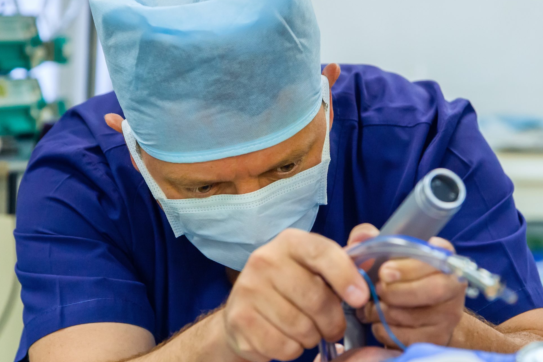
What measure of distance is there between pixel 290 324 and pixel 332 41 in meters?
2.47

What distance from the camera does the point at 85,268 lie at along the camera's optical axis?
124cm

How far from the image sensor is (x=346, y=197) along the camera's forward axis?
141 cm

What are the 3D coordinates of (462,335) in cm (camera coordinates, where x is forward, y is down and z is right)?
(100, 22, 27)

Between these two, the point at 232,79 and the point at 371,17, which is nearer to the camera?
the point at 232,79

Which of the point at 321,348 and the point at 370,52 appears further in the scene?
the point at 370,52

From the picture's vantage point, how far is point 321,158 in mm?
1194

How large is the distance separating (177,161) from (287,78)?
0.69 ft

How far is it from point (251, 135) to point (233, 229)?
0.17 meters

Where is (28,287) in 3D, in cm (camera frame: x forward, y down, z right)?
(126, 18, -42)

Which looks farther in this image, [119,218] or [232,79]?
[119,218]

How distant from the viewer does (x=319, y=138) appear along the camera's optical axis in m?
1.18

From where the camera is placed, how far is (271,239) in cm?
122

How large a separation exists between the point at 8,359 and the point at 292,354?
1.64 metres

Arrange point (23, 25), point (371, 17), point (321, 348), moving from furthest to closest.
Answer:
point (371, 17) → point (23, 25) → point (321, 348)

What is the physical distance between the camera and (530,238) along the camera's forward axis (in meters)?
3.04

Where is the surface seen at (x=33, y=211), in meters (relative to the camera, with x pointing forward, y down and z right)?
(1.30, 0.05, -0.43)

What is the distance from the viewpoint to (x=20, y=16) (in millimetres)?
2506

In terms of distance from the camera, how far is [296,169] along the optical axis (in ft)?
3.78

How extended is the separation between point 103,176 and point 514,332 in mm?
783

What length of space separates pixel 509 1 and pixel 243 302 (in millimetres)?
2758

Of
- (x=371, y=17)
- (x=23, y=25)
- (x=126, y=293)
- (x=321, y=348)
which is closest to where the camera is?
(x=321, y=348)

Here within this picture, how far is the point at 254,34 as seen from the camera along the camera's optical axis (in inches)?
40.1
